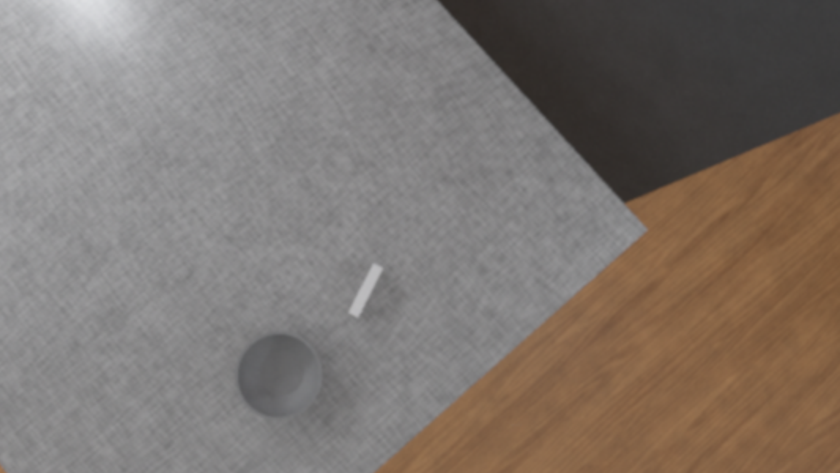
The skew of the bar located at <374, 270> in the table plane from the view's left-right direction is 64 degrees.
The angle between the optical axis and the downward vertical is 9 degrees.
